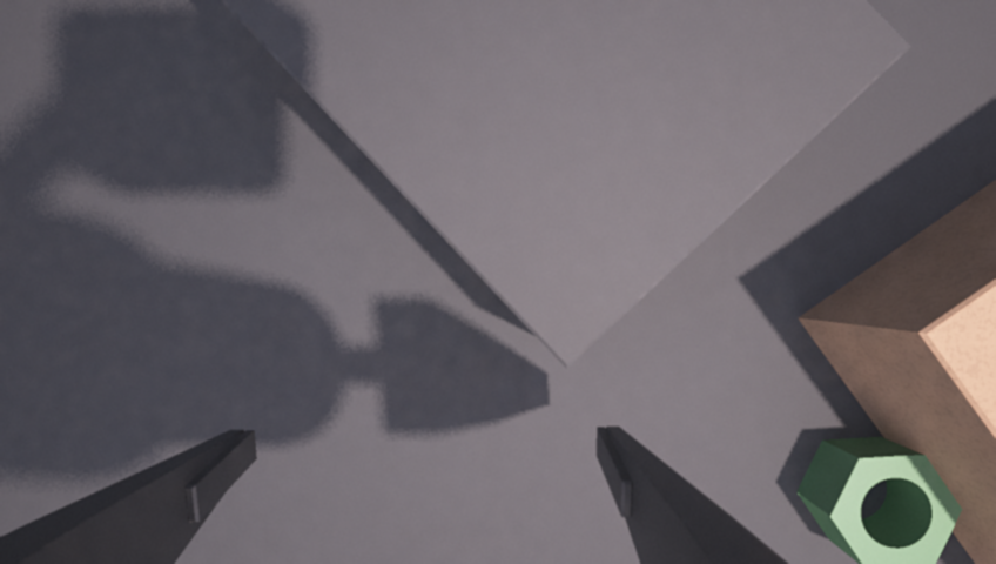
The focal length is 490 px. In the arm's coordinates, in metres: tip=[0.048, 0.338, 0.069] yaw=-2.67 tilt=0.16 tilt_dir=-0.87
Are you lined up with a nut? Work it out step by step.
Nut: at (902, 512)
Going straight down, the gripper lands at: (444, 410)
Offset right in the image ≈ 0.140 m
Offset up in the image ≈ -0.029 m
Image right, in the arm's axes = (cos(yaw), sin(yaw)) = (cos(-2.67), sin(-2.67)) = (-0.891, -0.454)
Image up, in the arm's axes = (-sin(yaw), cos(yaw)) = (0.454, -0.891)
Move = offset right × image right + offset up × image up = 0.140 × (-0.891, -0.454) + (-0.029) × (0.454, -0.891) = (-0.138, -0.038) m
Target = tip + move = (0.048, 0.338) + (-0.138, -0.038) = (-0.090, 0.300) m
Distance to move = √((-0.138)² + (-0.038)²) = 0.143 m
Lined up (within 0.02 m)? 0.143 ≥ 0.02, so no
